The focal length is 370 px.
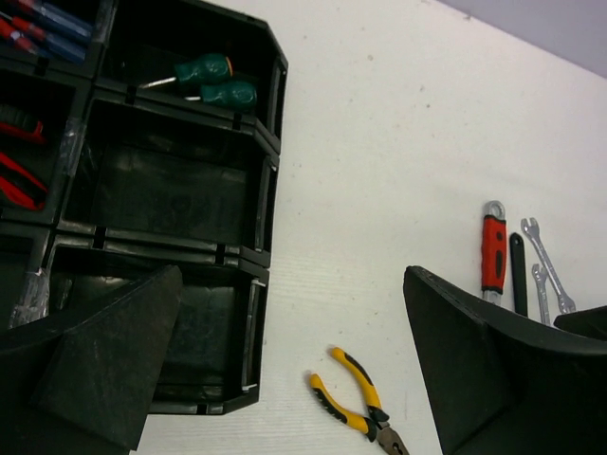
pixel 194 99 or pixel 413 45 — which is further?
pixel 413 45

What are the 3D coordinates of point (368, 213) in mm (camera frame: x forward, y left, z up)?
(450, -76, 22)

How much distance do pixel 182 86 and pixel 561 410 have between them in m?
0.399

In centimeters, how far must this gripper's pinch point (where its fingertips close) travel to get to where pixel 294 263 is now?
25.2

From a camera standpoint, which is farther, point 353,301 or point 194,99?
point 353,301

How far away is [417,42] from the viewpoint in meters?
0.551

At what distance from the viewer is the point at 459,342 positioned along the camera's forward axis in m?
0.097

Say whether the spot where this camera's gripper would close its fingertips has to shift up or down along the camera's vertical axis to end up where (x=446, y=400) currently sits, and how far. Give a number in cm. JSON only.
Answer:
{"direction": "down", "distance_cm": 3.3}

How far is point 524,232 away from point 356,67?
0.343 meters

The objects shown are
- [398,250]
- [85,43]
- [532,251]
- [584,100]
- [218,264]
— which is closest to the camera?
[218,264]

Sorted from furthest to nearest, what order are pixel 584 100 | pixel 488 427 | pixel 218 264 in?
pixel 584 100
pixel 218 264
pixel 488 427

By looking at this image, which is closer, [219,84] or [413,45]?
[219,84]

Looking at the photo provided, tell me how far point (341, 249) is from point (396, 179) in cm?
12.8

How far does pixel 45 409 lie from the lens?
7.3 cm

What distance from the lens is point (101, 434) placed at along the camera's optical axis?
0.093 meters

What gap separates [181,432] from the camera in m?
0.325

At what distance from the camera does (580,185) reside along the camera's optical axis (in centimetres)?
62.1

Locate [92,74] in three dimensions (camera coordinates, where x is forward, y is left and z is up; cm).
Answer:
(28.3, 16.5, 12.2)

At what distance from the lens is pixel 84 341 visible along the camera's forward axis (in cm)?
8.6

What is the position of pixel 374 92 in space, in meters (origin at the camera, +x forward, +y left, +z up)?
(0.497, -0.092, 0.188)

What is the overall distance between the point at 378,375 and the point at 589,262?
0.427m

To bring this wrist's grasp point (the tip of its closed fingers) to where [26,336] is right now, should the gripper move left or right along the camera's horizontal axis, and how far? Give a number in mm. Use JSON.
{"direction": "left", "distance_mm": 54}

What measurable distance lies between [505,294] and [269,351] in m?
0.337

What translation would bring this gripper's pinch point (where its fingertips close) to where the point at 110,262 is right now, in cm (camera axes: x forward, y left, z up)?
(14.4, 15.0, -0.7)

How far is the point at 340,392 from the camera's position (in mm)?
386

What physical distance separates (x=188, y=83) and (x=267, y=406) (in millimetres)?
331

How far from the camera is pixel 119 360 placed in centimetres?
10.2
